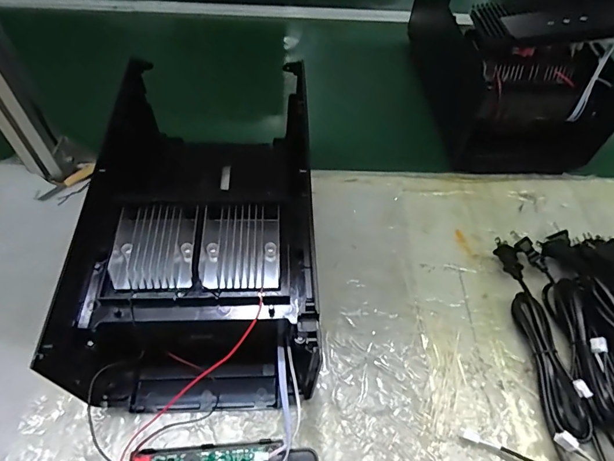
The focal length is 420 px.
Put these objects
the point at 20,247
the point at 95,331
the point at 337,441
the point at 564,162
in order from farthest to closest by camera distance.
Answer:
the point at 564,162 → the point at 20,247 → the point at 337,441 → the point at 95,331

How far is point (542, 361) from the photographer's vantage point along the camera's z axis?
417 millimetres

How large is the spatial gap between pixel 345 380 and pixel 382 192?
24.8 cm

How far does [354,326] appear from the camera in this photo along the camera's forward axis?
44.6 centimetres

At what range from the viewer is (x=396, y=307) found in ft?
1.504

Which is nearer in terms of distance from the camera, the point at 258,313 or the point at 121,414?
the point at 258,313

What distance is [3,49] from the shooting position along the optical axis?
44.1 cm

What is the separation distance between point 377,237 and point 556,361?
22.1 cm

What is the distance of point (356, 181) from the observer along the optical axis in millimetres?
563

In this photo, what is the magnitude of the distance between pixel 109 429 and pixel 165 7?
0.751m

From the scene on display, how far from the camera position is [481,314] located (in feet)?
1.500

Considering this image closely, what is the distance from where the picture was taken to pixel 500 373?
42.1cm

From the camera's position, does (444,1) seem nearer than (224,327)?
No

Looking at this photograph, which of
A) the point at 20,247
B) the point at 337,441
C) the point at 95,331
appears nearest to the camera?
the point at 95,331

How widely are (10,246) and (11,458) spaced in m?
0.251

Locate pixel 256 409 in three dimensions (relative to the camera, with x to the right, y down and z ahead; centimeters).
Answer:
(-4.8, 16.7, 39.4)

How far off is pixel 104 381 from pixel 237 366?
11.8 centimetres

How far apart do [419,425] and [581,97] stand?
0.477 meters

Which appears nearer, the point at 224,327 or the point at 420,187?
the point at 224,327

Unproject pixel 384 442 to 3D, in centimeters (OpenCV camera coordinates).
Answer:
(7.0, 19.2, 38.2)

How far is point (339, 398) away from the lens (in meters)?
0.404

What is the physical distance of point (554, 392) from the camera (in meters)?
0.402

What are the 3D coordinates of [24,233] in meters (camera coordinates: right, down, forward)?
(-0.345, 0.003, 0.514)
